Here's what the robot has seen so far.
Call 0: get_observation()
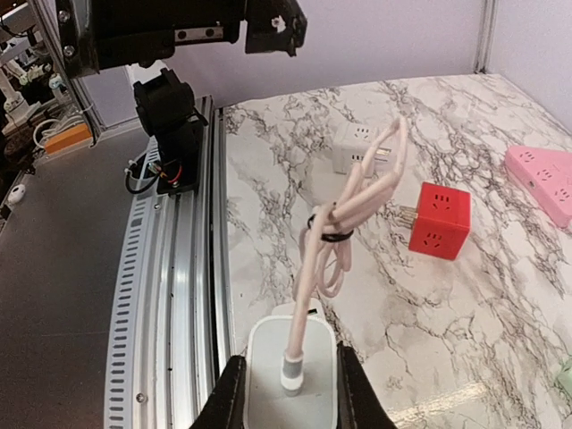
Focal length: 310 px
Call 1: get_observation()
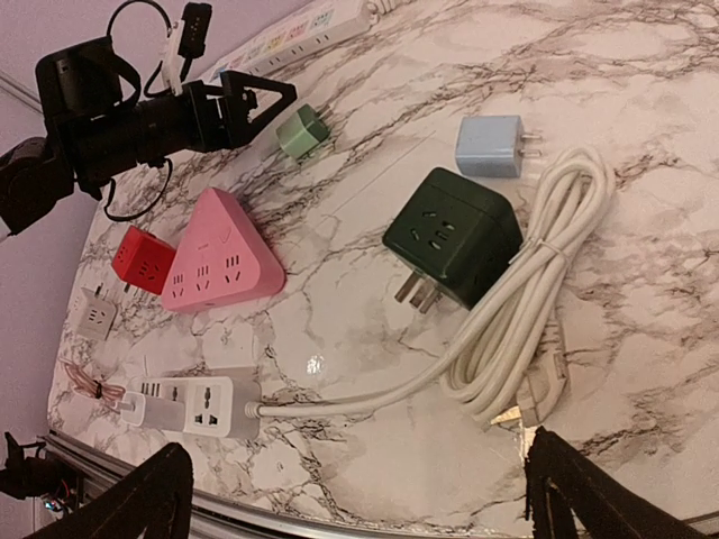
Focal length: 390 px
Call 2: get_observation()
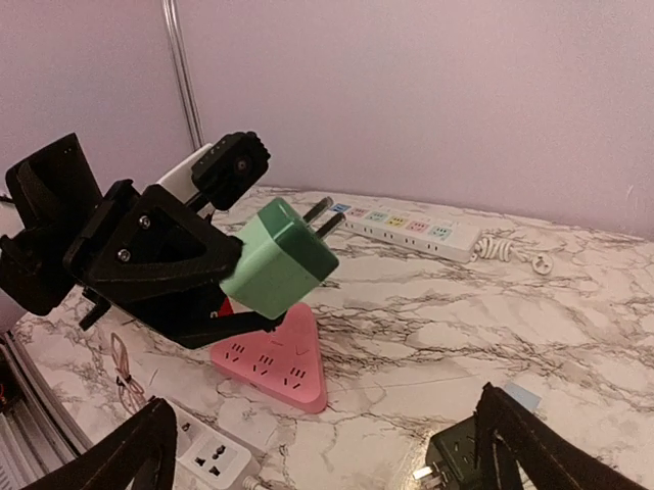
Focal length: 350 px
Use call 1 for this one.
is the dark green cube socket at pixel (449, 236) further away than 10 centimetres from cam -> yes
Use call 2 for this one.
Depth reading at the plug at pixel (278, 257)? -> 14.5 centimetres
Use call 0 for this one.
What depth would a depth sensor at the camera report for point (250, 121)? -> 57.0 centimetres
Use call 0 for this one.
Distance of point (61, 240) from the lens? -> 43.6 centimetres
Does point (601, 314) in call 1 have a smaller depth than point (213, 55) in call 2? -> yes
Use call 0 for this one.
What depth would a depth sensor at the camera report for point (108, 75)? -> 58.5 centimetres
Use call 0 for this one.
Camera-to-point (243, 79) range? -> 64.5 centimetres
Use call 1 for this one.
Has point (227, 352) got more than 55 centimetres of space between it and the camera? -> no
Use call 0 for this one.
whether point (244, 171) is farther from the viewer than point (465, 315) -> yes
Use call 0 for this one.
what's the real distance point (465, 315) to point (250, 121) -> 48.0 centimetres
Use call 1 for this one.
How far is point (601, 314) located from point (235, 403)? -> 25.6 centimetres
